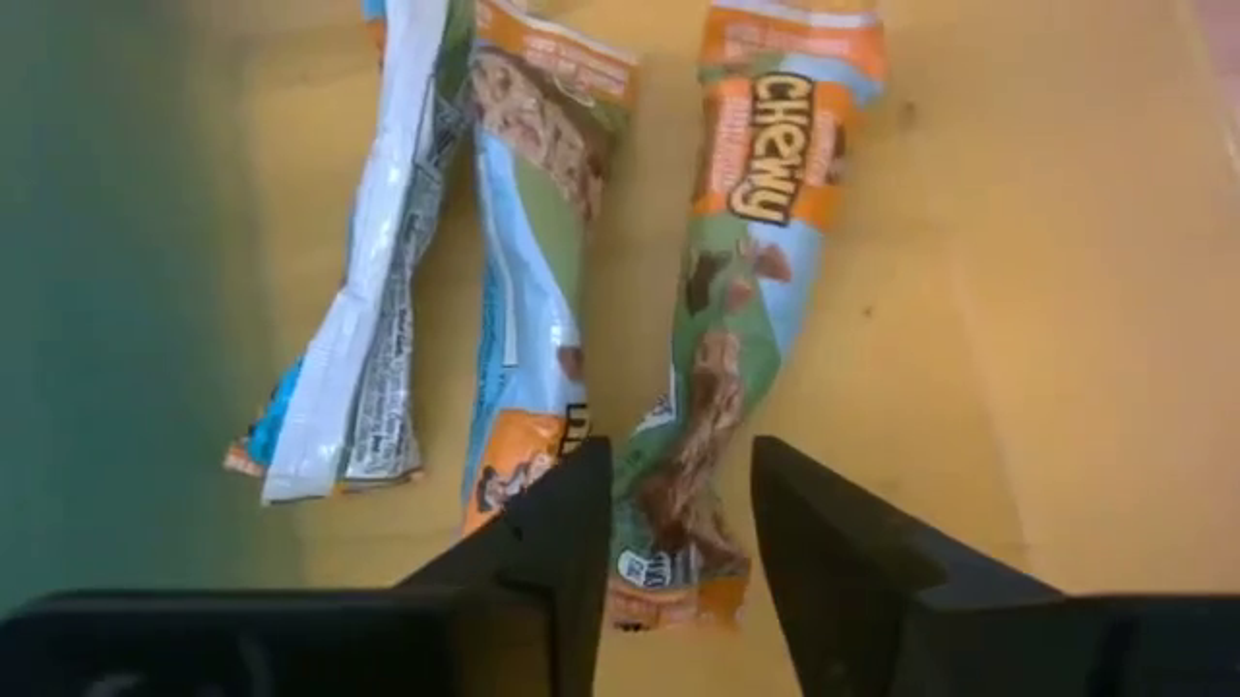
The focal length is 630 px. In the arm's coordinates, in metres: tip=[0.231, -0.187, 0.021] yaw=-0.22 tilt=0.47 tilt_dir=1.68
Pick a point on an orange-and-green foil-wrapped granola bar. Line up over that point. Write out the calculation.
Orange-and-green foil-wrapped granola bar: at (737, 330)
Going straight down, the gripper lands at: (684, 459)
Offset right in the picture ~ 0.009 m
Offset up in the picture ~ 0.023 m
Picture right, in the arm's axes = (cos(yaw), sin(yaw)) = (cos(-0.22), sin(-0.22)) = (0.976, -0.218)
Picture up, in the arm's axes = (-sin(yaw), cos(yaw)) = (0.218, 0.976)
Move = offset right * picture right + offset up * picture up = 0.009 * (0.976, -0.218) + 0.023 * (0.218, 0.976) = (0.014, 0.020) m
Goal = tip + move = (0.231, -0.187) + (0.014, 0.020) = (0.245, -0.167) m
Length of the move = sqrt(0.014**2 + 0.020**2) = 0.024 m
Lined up before the move (within 0.02 m)? 0.024 >= 0.02, so no
